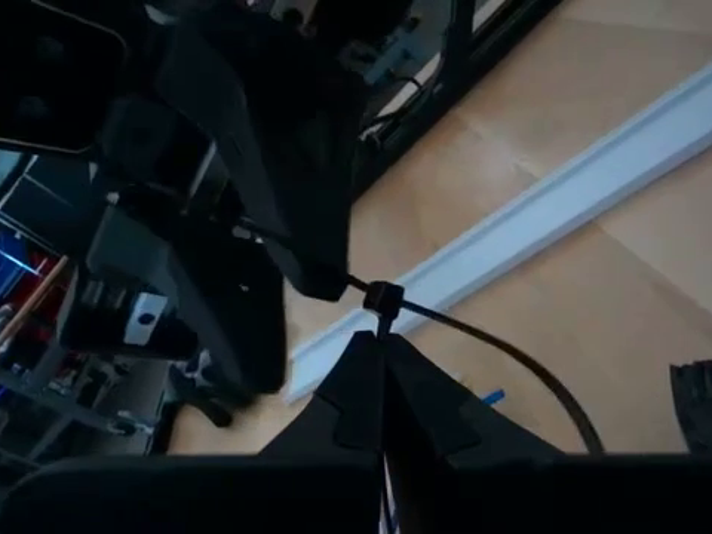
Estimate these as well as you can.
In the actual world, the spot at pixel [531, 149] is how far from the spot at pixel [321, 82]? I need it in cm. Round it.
About 27 cm
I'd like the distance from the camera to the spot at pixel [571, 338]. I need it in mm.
About 240 mm
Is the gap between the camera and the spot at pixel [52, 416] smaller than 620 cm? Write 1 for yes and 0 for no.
1
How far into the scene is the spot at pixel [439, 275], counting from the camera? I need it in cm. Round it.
About 35 cm
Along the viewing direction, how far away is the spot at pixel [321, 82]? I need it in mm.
About 131 mm
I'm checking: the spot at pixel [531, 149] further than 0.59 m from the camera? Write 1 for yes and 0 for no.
0
